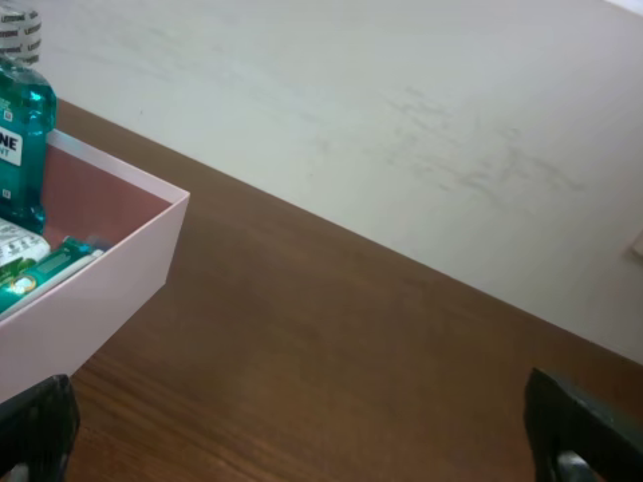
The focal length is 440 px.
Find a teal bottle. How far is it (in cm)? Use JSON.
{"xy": [11, 94], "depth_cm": 29.5}
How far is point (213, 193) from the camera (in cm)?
57.2
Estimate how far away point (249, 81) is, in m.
0.584
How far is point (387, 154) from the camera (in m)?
0.581
